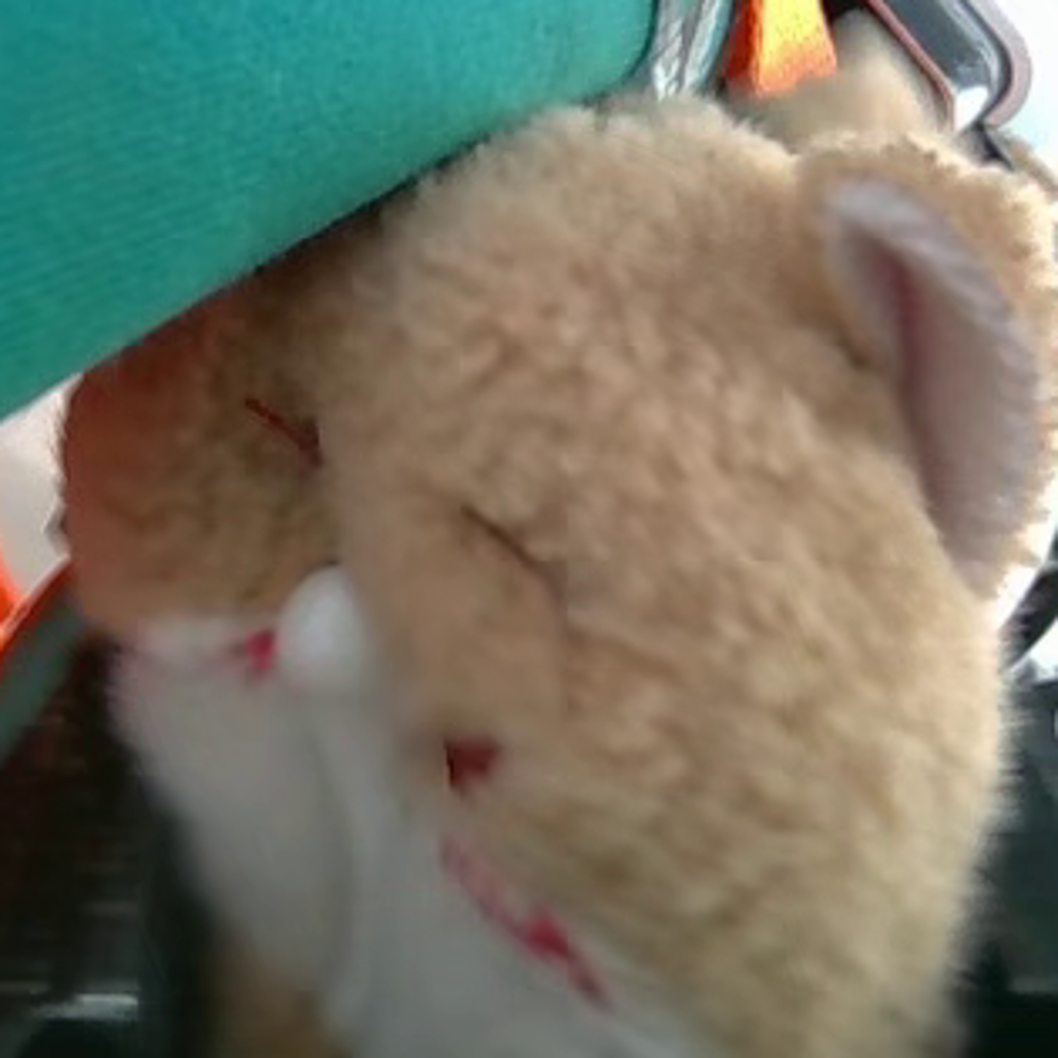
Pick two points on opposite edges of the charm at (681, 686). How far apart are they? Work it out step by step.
True size ≈ 4.5 cm
Opposite edges: (115, 686), (1009, 686)
Size in pixels = 1009 − 115 = 894 px
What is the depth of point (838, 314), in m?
0.064
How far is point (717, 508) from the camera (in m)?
0.059
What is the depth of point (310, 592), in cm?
6.6
